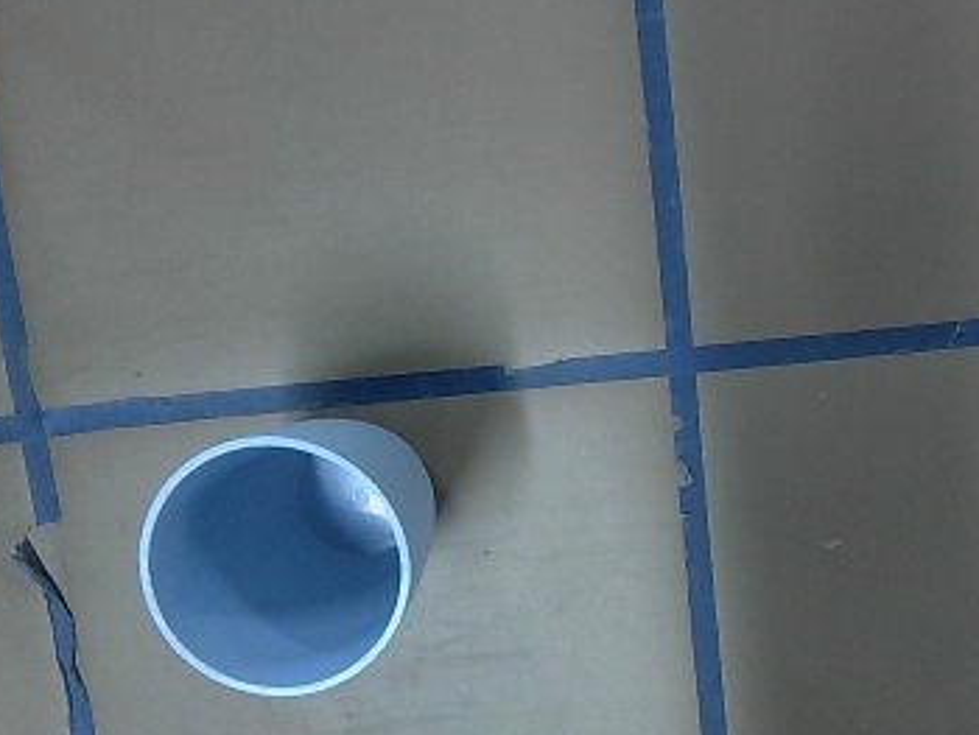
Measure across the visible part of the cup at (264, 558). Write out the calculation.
True size ≈ 8.4 cm
Opposite edges: (138, 558), (423, 558)
Size in the image = 423 - 138 = 285 px
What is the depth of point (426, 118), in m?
0.457
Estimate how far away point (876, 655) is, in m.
0.492
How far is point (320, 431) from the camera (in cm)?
42.5
